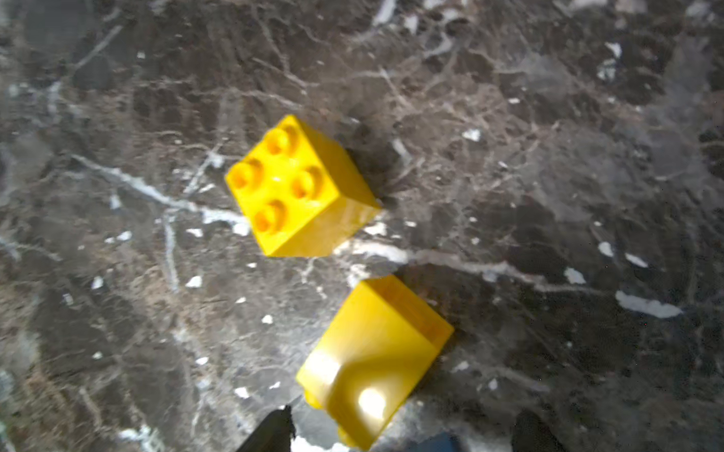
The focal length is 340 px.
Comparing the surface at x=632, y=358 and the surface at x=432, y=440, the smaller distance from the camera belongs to the surface at x=632, y=358.
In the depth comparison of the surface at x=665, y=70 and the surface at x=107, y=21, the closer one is the surface at x=665, y=70.
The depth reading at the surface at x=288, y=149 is 0.11 meters.
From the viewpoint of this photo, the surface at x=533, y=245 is 0.12 meters away.
